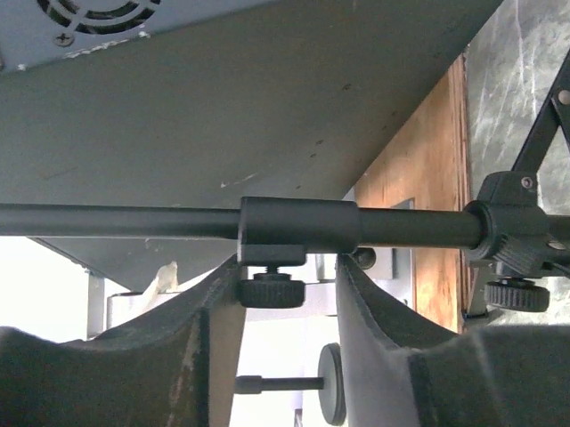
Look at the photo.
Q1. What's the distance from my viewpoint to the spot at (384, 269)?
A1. 33.6 cm.

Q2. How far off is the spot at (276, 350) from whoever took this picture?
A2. It's roughly 82.0 cm from the lens.

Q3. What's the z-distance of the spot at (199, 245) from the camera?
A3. Roughly 36.5 cm.

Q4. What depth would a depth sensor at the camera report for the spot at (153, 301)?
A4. It's roughly 29.9 cm from the lens.

